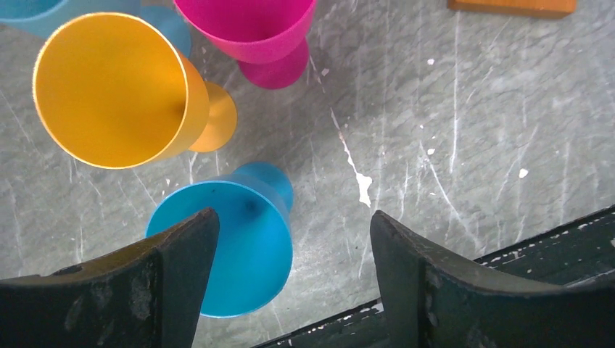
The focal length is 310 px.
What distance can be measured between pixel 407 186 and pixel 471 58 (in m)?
0.15

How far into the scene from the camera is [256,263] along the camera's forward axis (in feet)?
0.75

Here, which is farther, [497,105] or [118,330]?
[497,105]

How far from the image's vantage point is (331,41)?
0.33 m

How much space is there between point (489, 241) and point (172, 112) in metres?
0.36

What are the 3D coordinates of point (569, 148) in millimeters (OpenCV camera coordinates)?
(290, -30, 341)

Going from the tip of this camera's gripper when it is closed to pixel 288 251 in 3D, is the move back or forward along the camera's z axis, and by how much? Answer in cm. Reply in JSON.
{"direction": "forward", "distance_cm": 4.5}

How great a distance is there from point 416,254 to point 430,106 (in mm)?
282

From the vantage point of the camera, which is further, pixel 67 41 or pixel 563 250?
pixel 563 250

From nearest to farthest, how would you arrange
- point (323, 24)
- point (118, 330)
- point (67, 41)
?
point (118, 330), point (67, 41), point (323, 24)

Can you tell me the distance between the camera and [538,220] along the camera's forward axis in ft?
1.14

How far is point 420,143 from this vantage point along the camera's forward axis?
0.34 meters

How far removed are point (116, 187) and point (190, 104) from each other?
22.3cm

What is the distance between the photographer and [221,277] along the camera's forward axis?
0.21 meters

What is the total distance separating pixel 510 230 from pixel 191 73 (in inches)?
14.19

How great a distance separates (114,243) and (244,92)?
22.0 cm

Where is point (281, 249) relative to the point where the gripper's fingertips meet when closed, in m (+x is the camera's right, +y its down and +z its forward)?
(-0.011, 0.032, 0.063)

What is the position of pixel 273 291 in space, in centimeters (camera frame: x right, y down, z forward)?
(-1.9, 6.8, 18.4)

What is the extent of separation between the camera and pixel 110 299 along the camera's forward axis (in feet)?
0.22

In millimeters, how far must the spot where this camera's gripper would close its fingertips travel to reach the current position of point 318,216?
198

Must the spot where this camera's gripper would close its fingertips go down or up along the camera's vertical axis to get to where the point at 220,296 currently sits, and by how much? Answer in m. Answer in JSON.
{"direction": "down", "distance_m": 0.058}

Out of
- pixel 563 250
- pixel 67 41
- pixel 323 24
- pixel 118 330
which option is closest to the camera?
pixel 118 330

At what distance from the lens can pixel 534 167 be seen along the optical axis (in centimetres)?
34.2

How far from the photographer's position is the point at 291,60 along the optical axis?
0.33 m

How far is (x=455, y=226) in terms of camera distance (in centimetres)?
34.8

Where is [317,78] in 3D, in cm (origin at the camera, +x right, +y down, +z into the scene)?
(1.1, -10.3, 33.0)

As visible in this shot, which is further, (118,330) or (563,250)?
(563,250)
